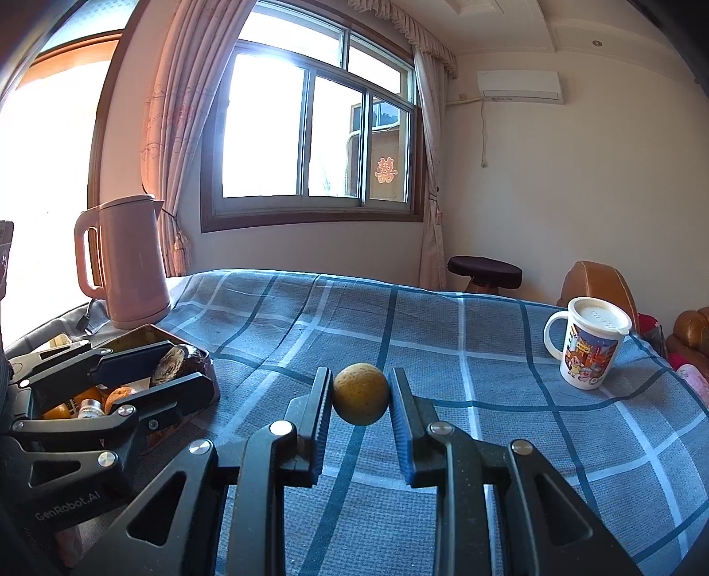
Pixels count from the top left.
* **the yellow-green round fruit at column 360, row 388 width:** 23 mm
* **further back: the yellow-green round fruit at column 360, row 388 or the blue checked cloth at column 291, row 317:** the blue checked cloth
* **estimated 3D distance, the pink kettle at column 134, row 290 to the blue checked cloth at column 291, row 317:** 297 mm
